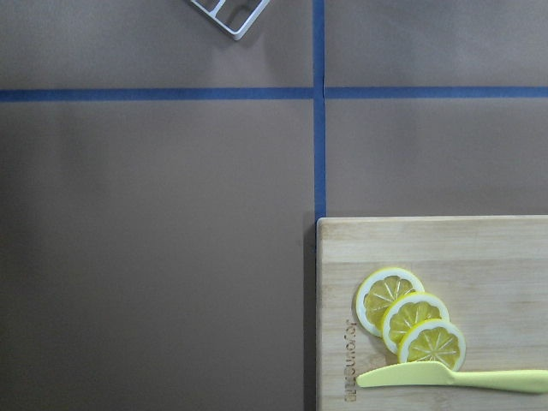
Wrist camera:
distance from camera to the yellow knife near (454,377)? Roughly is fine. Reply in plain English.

Relative to the camera, the yellow knife near (454,377) sits at a depth of 0.33 metres.

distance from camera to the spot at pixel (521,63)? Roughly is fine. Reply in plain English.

Relative to the camera, the spot at pixel (521,63) sits at a depth of 0.34 metres.

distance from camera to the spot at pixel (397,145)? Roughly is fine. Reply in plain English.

Relative to the camera, the spot at pixel (397,145) sits at a depth of 0.34 metres.

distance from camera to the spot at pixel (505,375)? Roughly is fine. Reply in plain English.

Relative to the camera, the spot at pixel (505,375) sits at a depth of 0.33 metres.

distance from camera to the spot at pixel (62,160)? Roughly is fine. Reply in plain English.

Relative to the camera, the spot at pixel (62,160) sits at a depth of 0.33 metres.

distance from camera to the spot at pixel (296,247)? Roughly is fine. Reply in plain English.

Relative to the camera, the spot at pixel (296,247) sits at a depth of 0.34 metres.

